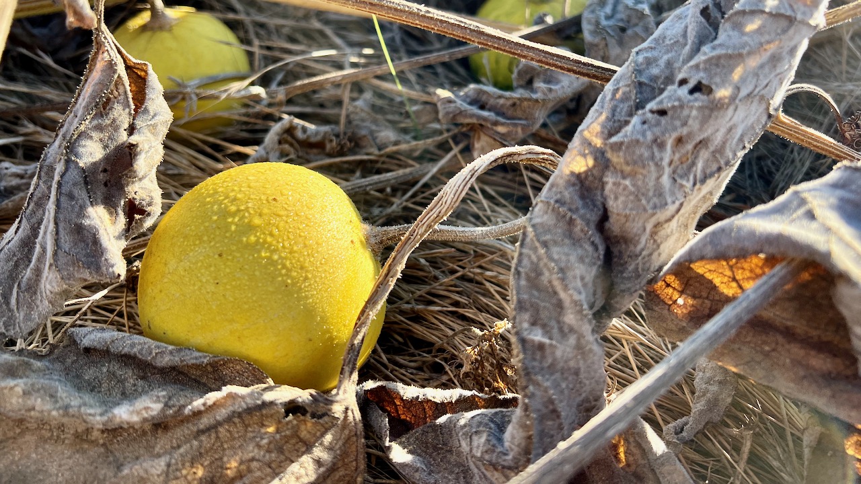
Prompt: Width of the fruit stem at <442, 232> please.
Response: 0.6 cm

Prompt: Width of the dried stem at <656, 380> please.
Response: 0.7 cm

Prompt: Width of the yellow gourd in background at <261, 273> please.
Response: 9.2 cm

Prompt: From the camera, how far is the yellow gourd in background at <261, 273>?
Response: 39.0 cm

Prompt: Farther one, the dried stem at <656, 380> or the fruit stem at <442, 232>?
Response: the fruit stem

